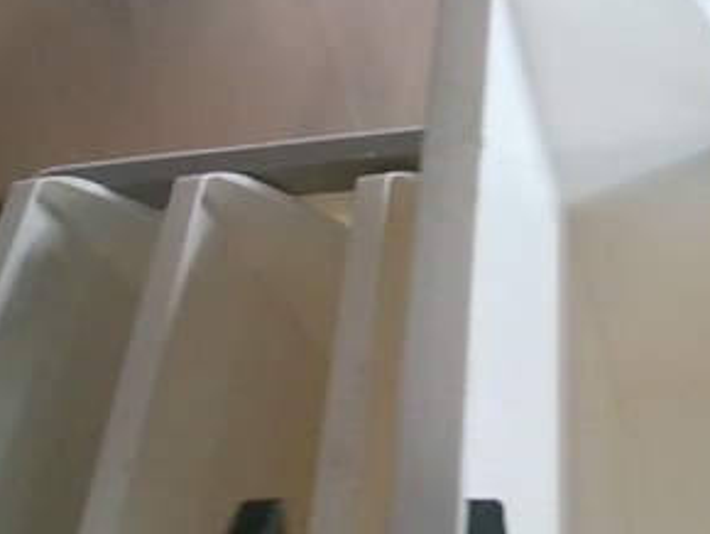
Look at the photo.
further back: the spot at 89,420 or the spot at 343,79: The spot at 343,79
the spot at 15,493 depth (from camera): 33.9 cm
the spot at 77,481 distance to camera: 35.3 cm
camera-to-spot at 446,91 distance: 18.3 cm
